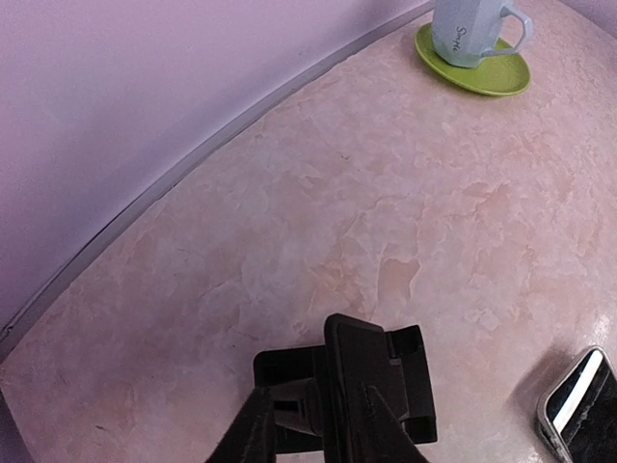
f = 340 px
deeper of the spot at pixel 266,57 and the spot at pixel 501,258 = the spot at pixel 266,57
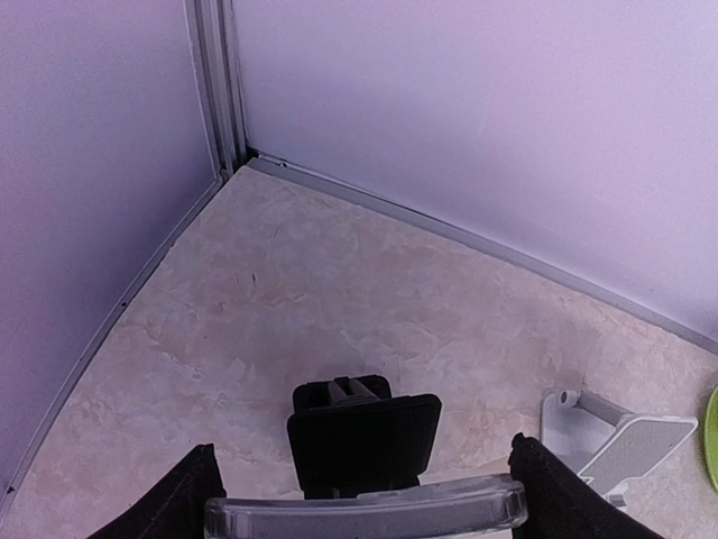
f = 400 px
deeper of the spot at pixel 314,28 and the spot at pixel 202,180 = the spot at pixel 202,180
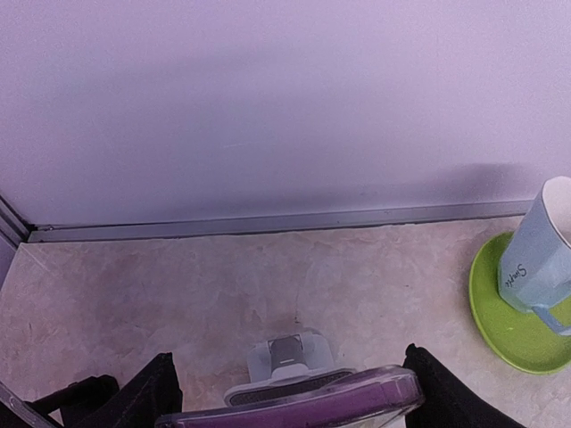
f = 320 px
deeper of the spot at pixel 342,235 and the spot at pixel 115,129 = the spot at pixel 342,235
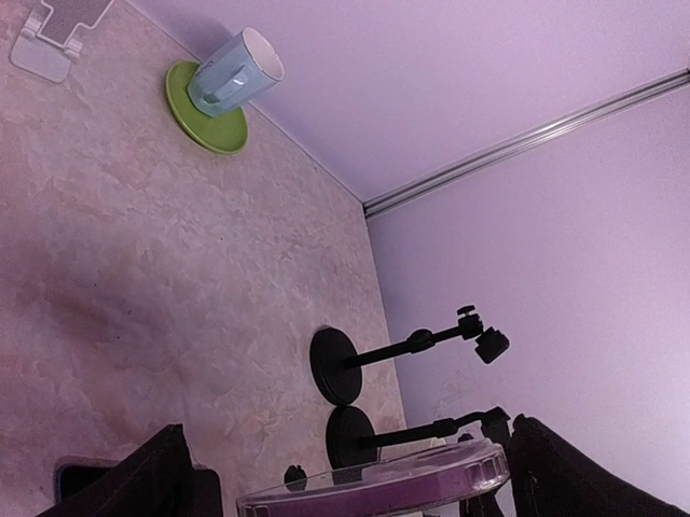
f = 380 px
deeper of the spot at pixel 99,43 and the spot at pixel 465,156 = the spot at pixel 465,156
